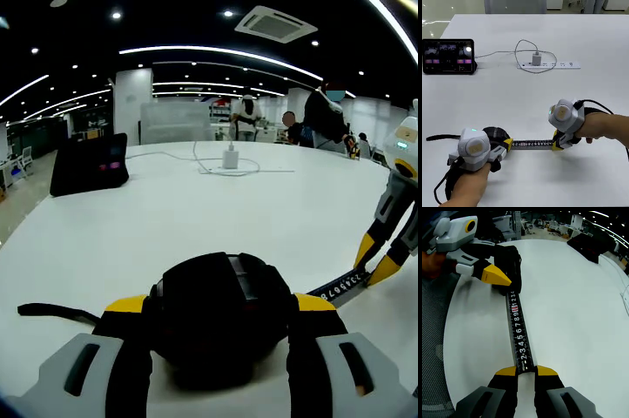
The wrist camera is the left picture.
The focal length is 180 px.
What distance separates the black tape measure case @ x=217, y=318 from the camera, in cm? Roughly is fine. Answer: 7
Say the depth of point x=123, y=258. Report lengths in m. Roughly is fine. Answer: 0.21
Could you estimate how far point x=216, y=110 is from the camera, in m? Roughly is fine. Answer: 4.96
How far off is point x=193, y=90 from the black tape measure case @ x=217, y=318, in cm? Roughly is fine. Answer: 626
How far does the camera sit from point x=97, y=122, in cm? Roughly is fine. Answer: 405
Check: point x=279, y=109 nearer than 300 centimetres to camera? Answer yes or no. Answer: no
